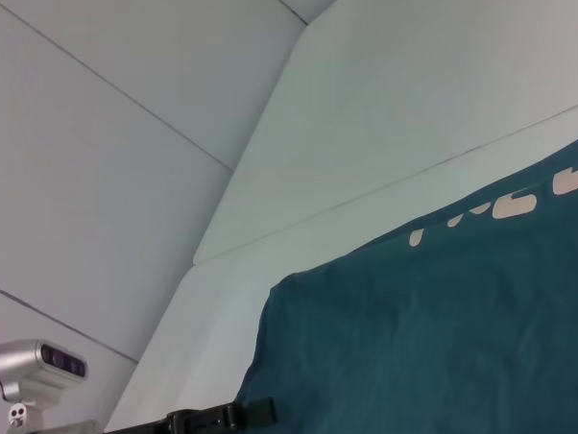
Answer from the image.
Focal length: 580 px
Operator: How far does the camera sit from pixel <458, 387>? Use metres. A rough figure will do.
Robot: Roughly 0.36m
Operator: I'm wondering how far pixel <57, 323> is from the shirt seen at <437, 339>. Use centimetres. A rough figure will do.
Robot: Roughly 65cm
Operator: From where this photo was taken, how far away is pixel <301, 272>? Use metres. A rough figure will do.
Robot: Roughly 0.62m
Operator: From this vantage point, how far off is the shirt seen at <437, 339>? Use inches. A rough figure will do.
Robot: Roughly 16in
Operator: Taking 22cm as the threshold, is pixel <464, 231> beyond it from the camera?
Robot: Yes
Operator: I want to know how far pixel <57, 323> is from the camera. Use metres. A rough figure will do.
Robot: Roughly 0.87m
